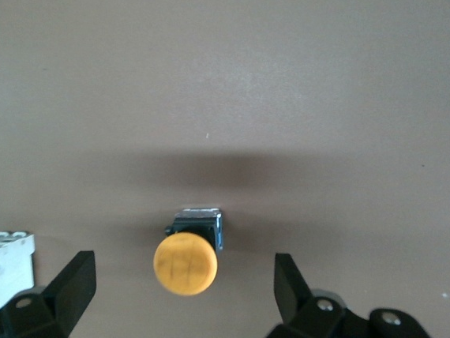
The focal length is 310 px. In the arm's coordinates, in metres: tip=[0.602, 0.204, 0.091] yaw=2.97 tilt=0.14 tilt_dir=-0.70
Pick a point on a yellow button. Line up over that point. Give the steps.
Yellow button: at (185, 264)
Where the gripper would land: (194, 246)
Offset right in the image ≈ -0.005 m
Offset up in the image ≈ -0.011 m
Image right, in the arm's axes = (cos(yaw), sin(yaw)) = (cos(2.97), sin(2.97)) = (-0.985, 0.171)
Image up, in the arm's axes = (-sin(yaw), cos(yaw)) = (-0.171, -0.985)
Move = offset right · image right + offset up · image up = -0.005 · (-0.985, 0.171) + (-0.011) · (-0.171, -0.985) = (0.007, 0.010) m
New position = tip + move = (0.602, 0.204) + (0.007, 0.010) = (0.609, 0.214) m
Length of the move = √(0.007² + 0.010²) = 0.012 m
Lined up to begin with (within 0.02 m)? 0.012 < 0.02, so yes
